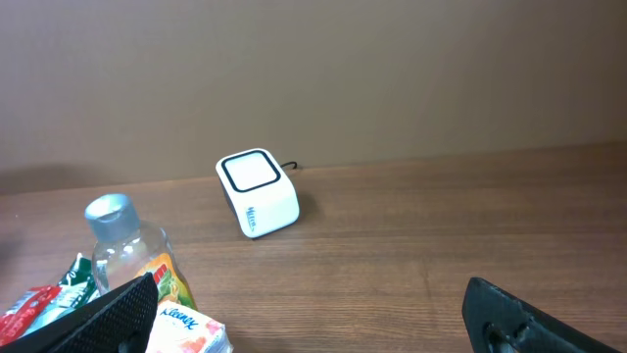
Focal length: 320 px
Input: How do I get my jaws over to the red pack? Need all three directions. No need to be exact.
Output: Travel 29 centimeters left, 19 centimeters down and 15 centimeters forward.
